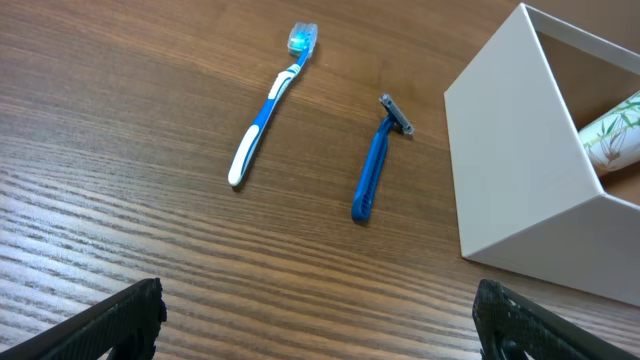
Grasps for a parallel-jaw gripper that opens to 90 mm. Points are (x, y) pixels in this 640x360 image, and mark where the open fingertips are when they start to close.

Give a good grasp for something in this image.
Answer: [[258, 87], [295, 101]]

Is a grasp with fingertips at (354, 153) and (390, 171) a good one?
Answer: Yes

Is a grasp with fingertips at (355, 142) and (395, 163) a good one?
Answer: Yes

